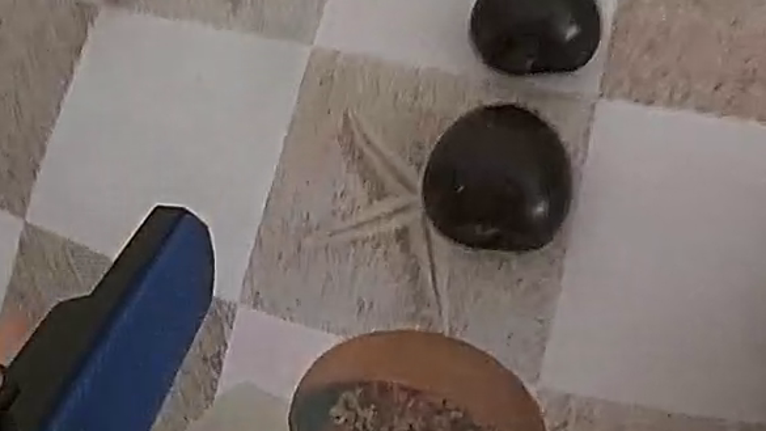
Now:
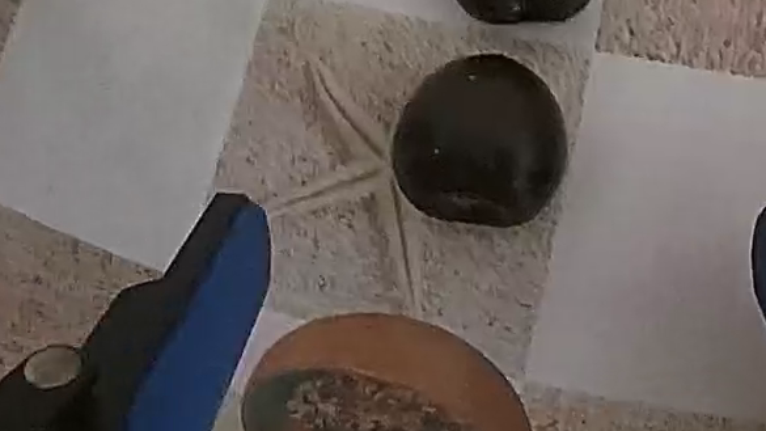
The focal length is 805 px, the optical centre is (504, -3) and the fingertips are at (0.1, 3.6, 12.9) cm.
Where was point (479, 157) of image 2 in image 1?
[499, 192]
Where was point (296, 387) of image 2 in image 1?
[338, 395]
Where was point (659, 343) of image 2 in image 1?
[658, 353]
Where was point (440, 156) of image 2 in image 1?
[464, 192]
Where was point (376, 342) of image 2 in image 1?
[408, 355]
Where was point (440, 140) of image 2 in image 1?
[463, 178]
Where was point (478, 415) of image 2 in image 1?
[499, 418]
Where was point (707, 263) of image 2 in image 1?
[702, 282]
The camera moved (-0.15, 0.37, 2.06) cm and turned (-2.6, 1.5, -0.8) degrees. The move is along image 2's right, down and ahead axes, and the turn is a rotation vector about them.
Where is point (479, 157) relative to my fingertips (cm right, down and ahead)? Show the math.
In image 1: (499, 192)
Lens distortion: small
Corrected for the turn = (499, 192) rotated by (2.6, -1.5, 0.8) degrees = (476, 154)
Shift in x = 476 - 479 = -3 px, too small to triangulate
Estimated depth: about 12.2 cm
Right of the camera = (x - centre x) * depth / focal length = (479 - 504) * 12.2 / 805 = -0.4 cm
Down from the camera = (y - centre y) * depth / focal length = (157 - (-3)) * 12.2 / 805 = 2.4 cm
Offset = (right, down, depth) - fingertips = (-0.4, 2.4, 12.2) - (0.1, 3.6, 12.9) = (-0.5, -1.2, -0.7) cm
Would the fingertips close on that exact spot? maybe
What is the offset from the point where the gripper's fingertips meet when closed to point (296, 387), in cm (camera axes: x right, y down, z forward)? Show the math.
In image 1: (338, 395)
Lens distortion: too large to triangulate
Estimated depth: about 12.9 cm
Right of the camera: about -3.7 cm
Down from the camera: about 7.0 cm
Offset = (right, down, depth) - fingertips = (-3.7, 7.0, 12.9) - (0.1, 3.6, 12.9) = (-3.8, 3.4, 0.0) cm
Would the fingertips close on that exact spot? no
